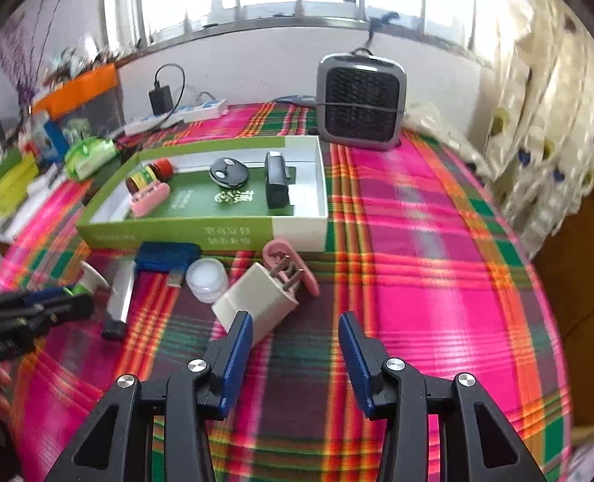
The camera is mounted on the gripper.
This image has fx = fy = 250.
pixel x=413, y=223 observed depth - 21.1 cm
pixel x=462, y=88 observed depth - 41.0 cm
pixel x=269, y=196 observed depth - 21.2 cm
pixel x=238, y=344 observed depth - 8.9 cm
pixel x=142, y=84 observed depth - 48.5 cm
